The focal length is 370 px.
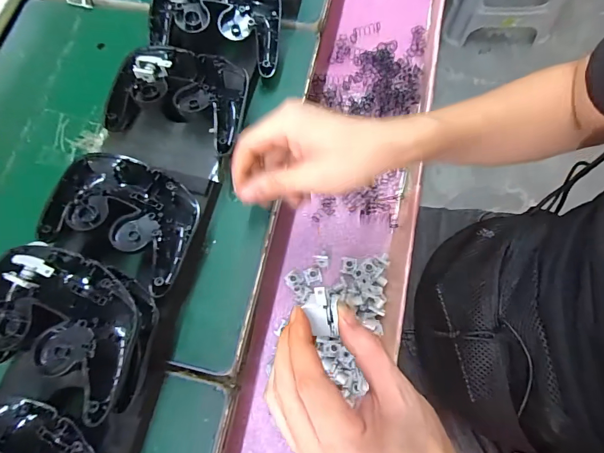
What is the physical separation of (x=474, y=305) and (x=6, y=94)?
596 mm

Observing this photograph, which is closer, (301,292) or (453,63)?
(301,292)

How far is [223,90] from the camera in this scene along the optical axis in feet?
1.300

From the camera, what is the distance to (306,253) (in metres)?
0.465

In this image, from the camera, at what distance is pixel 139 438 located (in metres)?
0.314

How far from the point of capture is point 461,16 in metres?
1.251

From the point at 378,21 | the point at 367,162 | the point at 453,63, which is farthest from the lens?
the point at 453,63

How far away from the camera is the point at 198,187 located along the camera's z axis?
365mm

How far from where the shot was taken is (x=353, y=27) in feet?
1.841

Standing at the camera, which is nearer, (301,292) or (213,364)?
(213,364)

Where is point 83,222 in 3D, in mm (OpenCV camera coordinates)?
(-188, -3, 322)

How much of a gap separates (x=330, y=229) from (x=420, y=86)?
9.34 inches

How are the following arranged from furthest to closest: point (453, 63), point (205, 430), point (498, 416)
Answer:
point (453, 63) → point (498, 416) → point (205, 430)

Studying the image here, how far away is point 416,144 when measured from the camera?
30.6 cm

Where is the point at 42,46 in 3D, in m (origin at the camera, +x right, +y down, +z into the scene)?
(-0.332, -0.230, 0.477)

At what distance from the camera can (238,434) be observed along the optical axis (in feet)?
1.356

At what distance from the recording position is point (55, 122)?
1.427 feet

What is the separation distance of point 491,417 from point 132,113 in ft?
1.587

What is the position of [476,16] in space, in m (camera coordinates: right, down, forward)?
(0.559, -0.672, 1.192)

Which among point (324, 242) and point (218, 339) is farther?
point (324, 242)

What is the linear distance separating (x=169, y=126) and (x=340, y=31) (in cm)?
32.1

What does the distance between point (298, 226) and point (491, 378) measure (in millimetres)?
270

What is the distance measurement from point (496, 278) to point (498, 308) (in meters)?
0.034
